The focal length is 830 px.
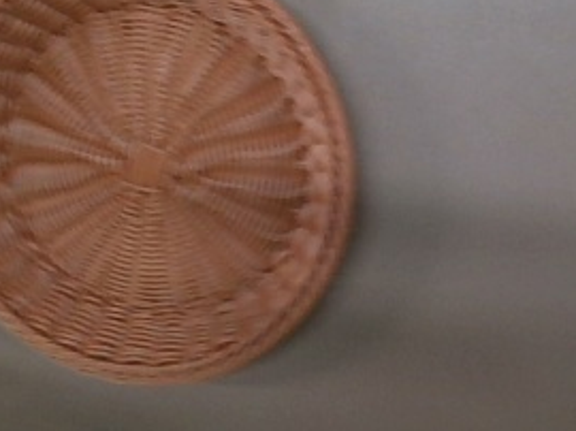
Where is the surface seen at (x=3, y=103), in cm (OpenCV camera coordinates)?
(-19.7, -7.7, 60.0)

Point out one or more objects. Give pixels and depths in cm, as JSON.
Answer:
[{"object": "reddish-brown wicker basket", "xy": [139, 158], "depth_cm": 59.8}]

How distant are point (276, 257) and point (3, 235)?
19.8cm

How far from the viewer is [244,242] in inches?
23.38

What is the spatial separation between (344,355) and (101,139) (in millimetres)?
234

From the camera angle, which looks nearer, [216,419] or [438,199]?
[438,199]

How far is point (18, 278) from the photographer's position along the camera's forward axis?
0.611m

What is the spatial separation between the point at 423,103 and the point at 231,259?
17.5 cm

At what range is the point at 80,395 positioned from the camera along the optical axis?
660mm

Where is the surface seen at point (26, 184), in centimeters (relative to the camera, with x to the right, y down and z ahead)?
(-18.7, -2.2, 61.8)

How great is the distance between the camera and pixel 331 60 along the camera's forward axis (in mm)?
571

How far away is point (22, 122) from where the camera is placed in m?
0.608

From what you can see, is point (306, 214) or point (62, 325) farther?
point (62, 325)

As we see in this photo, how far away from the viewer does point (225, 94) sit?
57.4cm

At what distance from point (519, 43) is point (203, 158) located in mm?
230

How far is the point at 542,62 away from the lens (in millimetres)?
546

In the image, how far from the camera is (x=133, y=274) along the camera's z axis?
2.020ft
